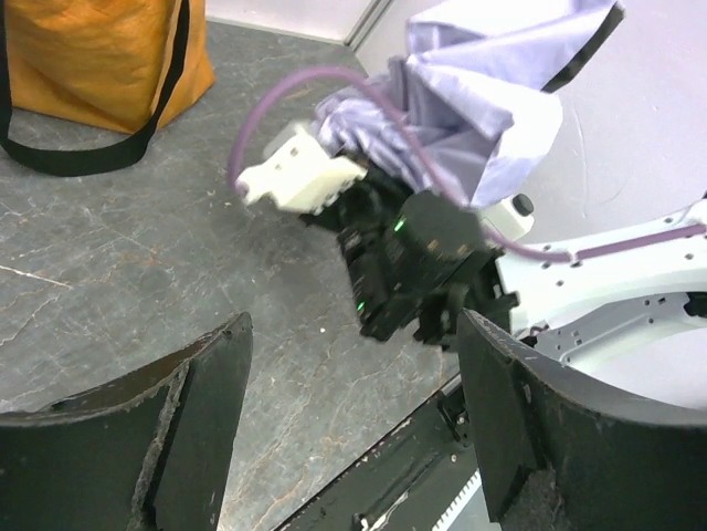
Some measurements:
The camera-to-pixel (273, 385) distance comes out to 47.6 cm.
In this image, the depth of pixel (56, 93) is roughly 43.6 cm.
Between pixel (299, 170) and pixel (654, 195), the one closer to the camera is pixel (299, 170).
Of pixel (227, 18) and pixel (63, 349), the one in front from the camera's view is pixel (63, 349).
